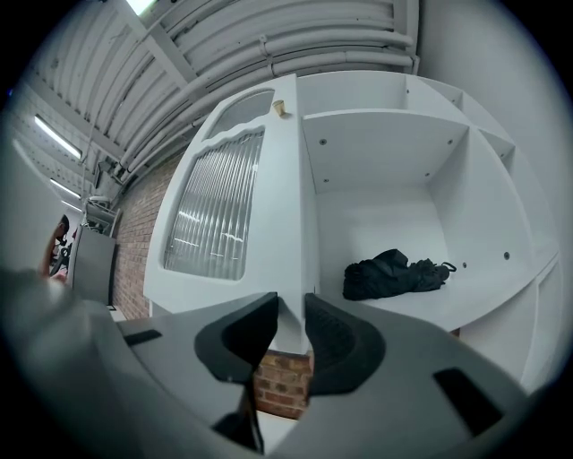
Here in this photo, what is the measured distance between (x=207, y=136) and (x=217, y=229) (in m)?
0.281

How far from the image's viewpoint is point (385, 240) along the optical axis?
314 mm

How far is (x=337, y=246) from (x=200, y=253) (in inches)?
12.07

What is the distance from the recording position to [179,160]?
1027 millimetres

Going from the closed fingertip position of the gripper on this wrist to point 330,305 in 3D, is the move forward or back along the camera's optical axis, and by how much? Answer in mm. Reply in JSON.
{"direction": "back", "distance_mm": 27}

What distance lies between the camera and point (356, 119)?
0.189 meters

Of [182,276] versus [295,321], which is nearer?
[295,321]

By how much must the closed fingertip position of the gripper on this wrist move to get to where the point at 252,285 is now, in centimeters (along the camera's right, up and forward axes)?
(-2.9, -0.3, 1.9)

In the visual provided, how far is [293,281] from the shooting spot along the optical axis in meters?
0.117

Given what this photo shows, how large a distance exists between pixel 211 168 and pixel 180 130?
1463 millimetres

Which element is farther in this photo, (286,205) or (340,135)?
(340,135)

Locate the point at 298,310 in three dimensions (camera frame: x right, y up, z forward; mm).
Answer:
(9, -73, 110)

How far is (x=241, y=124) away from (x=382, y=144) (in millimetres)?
298

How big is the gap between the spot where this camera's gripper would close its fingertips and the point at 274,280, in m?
0.017

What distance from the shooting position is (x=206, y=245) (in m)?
0.170

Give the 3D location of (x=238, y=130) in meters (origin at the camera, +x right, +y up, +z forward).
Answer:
(-0.097, 0.190, 0.219)

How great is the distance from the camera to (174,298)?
0.476 ft

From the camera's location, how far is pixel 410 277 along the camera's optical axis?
219mm

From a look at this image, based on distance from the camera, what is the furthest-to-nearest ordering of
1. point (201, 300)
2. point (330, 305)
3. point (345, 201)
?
point (345, 201), point (201, 300), point (330, 305)

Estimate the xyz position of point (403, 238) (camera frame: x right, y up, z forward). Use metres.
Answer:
(0.310, -0.026, 0.303)

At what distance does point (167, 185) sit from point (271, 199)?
135.3 centimetres

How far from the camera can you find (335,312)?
0.071 m

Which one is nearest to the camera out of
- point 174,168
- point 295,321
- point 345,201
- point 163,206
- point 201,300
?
point 295,321

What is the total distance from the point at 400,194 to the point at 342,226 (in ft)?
0.715

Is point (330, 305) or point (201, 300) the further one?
point (201, 300)

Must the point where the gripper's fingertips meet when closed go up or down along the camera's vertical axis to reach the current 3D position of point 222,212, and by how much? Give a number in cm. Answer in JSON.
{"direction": "up", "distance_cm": 7.5}

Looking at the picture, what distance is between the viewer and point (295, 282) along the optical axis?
116 millimetres
